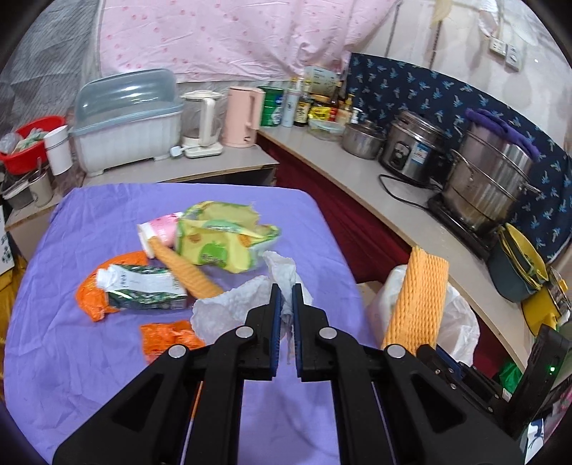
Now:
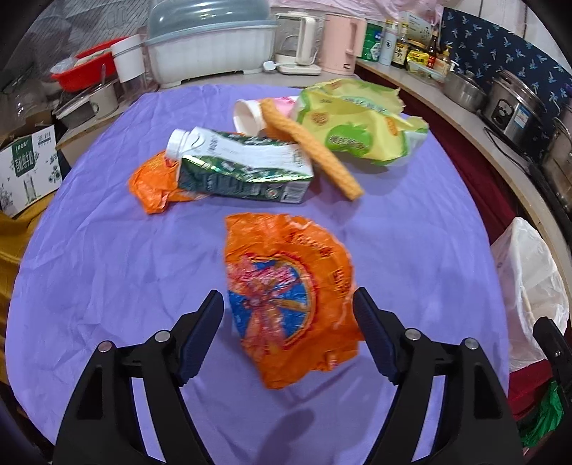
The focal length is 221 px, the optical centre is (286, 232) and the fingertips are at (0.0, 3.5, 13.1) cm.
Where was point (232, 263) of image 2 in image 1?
[147, 354]
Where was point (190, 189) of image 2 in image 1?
[116, 307]
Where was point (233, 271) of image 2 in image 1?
[148, 359]
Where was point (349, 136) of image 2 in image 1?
[213, 254]
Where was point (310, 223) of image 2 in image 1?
[185, 330]
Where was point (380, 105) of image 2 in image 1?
[235, 223]
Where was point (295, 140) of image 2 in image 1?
[171, 269]
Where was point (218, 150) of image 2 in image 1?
[126, 283]
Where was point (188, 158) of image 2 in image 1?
[110, 292]
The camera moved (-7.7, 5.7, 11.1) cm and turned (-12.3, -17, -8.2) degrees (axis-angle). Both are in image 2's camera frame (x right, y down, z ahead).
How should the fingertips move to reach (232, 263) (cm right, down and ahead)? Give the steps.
Match in image 1: (147, 354)
Lens distortion: too large to triangulate
Depth by eye ≈ 15.6 cm
Right of the camera = (x − centre x) × depth / focal length = (232 − 286) × 15.6 / 221 = -3.8 cm
Down from the camera = (y − centre y) × depth / focal length = (263 − 232) × 15.6 / 221 = 2.2 cm
From the fingertips = (right, down, depth) − fingertips = (-3.8, 2.2, 15.6) − (0.0, 3.5, 13.1) = (-3.8, -1.3, 2.5) cm
Is that point where the fingertips would close? no
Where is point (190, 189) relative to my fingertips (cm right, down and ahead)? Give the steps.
Match in image 1: (116, 307)
Lens distortion: too large to triangulate
Depth by eye ≈ 18.9 cm
Right of the camera ≈ -8.9 cm
Down from the camera ≈ -4.0 cm
From the fingertips = (right, down, depth) − fingertips = (-8.9, -4.0, 18.9) − (0.0, 3.5, 13.1) = (-8.9, -7.5, 5.8) cm
Is that point where the fingertips would close? no
